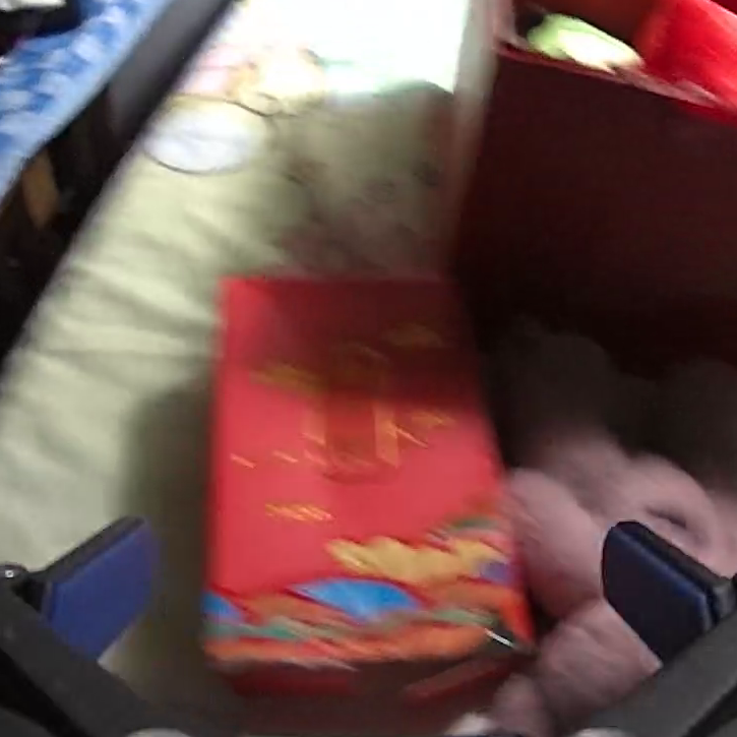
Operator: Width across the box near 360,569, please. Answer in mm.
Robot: ~82 millimetres
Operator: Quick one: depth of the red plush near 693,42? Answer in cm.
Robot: ~29 centimetres
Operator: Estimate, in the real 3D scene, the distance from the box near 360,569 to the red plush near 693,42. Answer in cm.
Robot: ~26 centimetres
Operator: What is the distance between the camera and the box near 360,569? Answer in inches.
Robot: ~8 inches
